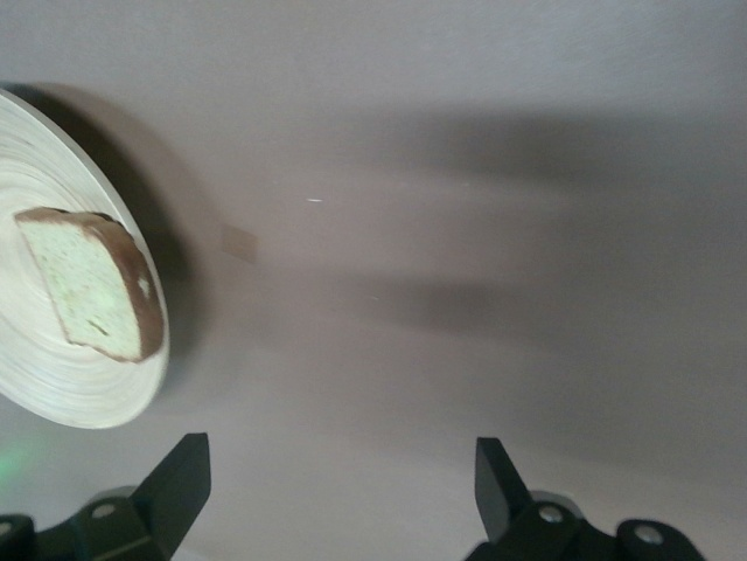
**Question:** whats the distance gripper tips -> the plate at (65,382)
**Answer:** 38.0cm, roughly.

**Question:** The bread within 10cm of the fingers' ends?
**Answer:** No.

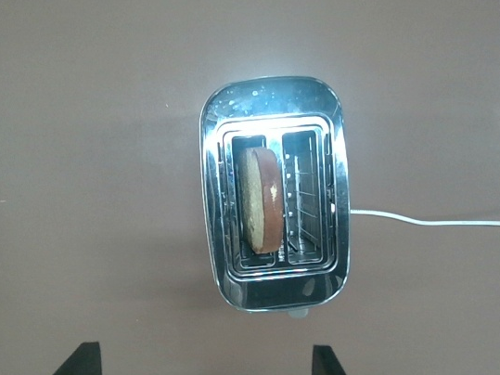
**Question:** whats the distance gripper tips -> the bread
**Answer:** 18.7cm, roughly.

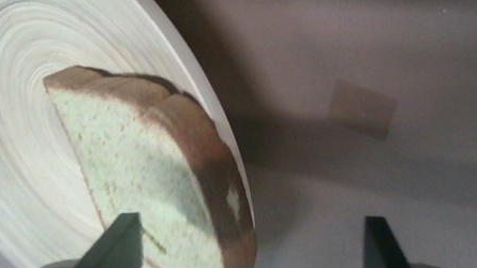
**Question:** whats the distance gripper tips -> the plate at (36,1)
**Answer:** 17.8cm, roughly.

